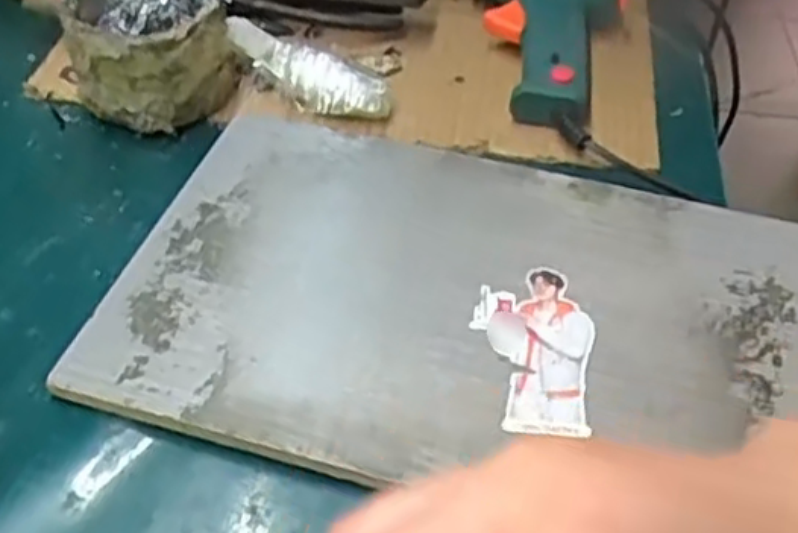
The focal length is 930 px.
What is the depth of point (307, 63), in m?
0.51
